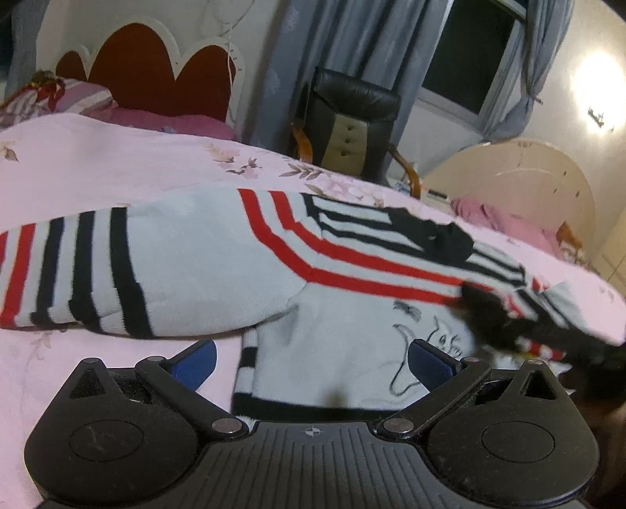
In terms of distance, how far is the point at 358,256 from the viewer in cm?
31.3

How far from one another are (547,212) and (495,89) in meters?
1.006

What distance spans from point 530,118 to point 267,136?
5.275 feet

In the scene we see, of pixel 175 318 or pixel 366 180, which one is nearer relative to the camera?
pixel 175 318

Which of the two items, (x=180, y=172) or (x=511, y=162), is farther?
(x=511, y=162)

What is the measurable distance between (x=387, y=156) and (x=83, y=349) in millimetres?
1507

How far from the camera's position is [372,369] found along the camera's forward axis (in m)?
0.213

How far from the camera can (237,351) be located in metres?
0.198

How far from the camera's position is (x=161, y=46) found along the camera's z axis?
3.531ft

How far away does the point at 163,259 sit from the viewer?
23.1 centimetres

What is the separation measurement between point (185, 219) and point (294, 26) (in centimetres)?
136.9

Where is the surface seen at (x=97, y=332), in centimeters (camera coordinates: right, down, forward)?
(-15.5, 4.2, 16.6)

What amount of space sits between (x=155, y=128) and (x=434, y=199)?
1.574m

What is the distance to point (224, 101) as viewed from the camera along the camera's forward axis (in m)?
1.331

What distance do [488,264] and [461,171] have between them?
58.35 inches

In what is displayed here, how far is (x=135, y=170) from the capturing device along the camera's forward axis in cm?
31.8

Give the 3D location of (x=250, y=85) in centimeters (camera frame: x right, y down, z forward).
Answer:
(-33.8, -99.2, 130.9)

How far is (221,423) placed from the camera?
6.2 cm

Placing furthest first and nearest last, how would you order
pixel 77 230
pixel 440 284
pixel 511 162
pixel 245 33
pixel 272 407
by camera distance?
pixel 511 162
pixel 245 33
pixel 440 284
pixel 77 230
pixel 272 407

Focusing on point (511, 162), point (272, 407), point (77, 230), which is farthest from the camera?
point (511, 162)

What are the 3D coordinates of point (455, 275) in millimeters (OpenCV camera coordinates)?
(184, 3, 352)

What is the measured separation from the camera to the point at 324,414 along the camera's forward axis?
0.176m

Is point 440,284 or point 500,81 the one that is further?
point 500,81
